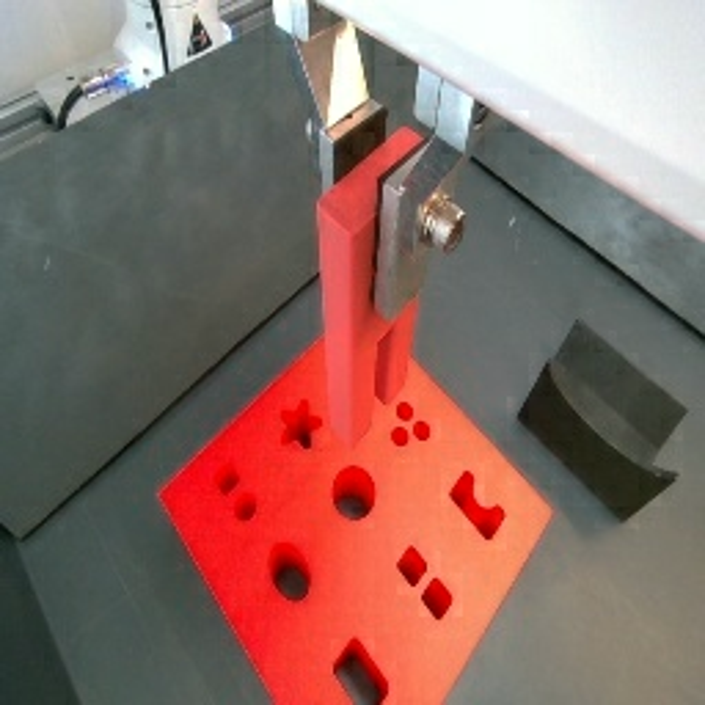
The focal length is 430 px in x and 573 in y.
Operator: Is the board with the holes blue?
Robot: No, it's red.
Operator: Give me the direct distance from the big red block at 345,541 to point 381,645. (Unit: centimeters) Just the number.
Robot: 6.1
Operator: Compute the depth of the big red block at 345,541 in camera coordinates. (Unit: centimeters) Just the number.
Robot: 33.5
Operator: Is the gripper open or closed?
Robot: The gripper is closed on a red piece.
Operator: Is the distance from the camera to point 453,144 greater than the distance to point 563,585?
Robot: no
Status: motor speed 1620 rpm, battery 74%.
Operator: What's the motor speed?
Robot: 1620 rpm
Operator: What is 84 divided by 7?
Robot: 12
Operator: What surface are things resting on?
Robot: A dark grey, flat surface.
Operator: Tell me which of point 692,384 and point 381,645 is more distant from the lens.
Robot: point 692,384
